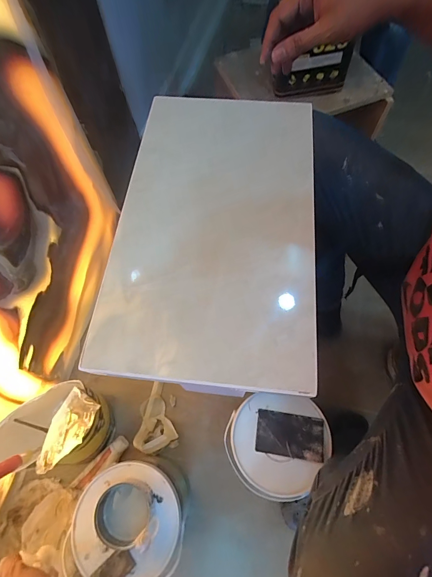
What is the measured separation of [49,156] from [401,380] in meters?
0.711

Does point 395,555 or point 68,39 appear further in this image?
point 68,39

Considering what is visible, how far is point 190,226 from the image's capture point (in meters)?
0.328

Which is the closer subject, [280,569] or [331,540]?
[331,540]

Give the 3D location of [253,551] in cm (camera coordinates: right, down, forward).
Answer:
(7.9, 55.4, 65.9)

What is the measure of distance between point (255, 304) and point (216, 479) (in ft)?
1.988

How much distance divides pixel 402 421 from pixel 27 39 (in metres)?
0.777

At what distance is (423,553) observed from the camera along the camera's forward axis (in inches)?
10.79

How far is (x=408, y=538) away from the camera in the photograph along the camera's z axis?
0.923 ft

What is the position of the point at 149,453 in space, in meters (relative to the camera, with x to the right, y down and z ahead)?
(-0.152, 0.374, 0.712)

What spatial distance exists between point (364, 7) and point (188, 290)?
352 mm

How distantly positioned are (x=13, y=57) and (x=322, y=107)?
62.3 cm

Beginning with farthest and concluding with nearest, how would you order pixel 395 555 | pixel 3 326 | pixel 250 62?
pixel 250 62, pixel 3 326, pixel 395 555

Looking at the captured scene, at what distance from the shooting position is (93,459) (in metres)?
0.720

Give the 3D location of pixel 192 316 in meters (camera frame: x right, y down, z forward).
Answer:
(-0.022, 0.025, 0.282)

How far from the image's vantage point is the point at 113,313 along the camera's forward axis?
0.282 meters

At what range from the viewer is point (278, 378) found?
259mm

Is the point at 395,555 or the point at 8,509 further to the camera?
the point at 8,509

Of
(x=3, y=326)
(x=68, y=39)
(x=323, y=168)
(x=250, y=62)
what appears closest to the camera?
(x=323, y=168)

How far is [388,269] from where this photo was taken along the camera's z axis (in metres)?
0.514

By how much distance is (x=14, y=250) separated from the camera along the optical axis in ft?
1.824

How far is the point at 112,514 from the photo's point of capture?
19.81 inches

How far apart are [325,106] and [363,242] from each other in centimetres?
42.3
